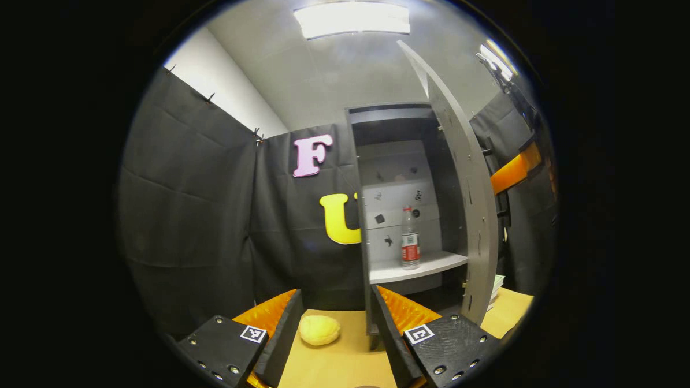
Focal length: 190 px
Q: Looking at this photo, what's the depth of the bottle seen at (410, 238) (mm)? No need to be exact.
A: 546 mm.
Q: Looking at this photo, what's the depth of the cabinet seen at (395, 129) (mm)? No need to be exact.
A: 683 mm.
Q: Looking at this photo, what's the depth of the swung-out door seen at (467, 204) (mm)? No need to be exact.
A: 466 mm.
